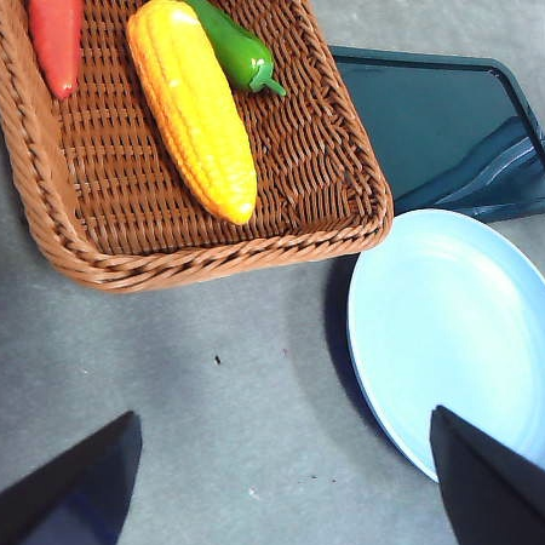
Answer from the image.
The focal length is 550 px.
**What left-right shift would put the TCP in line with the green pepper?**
left by 1.1 inches

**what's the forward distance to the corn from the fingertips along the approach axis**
8.4 inches

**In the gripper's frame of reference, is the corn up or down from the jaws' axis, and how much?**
up by 2.8 inches

